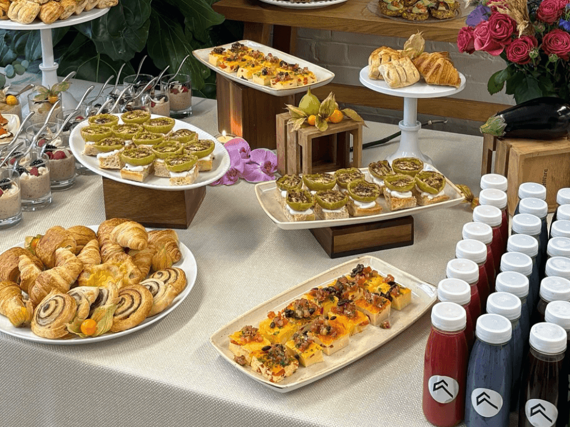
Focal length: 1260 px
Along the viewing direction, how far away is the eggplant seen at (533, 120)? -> 1.97 m
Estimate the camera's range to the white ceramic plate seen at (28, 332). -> 1.67 m
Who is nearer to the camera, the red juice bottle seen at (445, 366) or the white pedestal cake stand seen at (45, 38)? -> The red juice bottle
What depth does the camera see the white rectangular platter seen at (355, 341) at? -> 1.65 m
